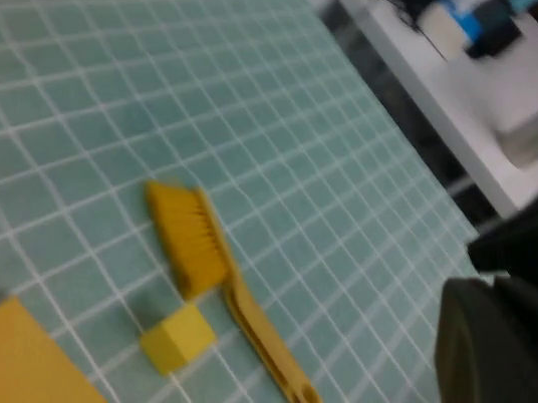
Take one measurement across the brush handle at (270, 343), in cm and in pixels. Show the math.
Physical span ≈ 2.7 cm
Endpoints: (258, 352), (280, 337)
Span in pixels = √((280 − 258)² + (352 − 337)²) = 27 px
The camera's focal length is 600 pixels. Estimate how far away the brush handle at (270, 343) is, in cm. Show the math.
Depth = focal length × physical span ÷ span in pixels = 600 × 2.7 ÷ 27 = 60.0 cm
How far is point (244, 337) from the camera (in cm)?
57.3
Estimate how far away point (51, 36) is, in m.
0.651
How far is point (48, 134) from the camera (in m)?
0.571
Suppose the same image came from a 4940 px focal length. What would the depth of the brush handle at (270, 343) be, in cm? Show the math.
Depth = focal length × physical span ÷ span in pixels = 4940 × 2.7 ÷ 27 = 494.0 cm
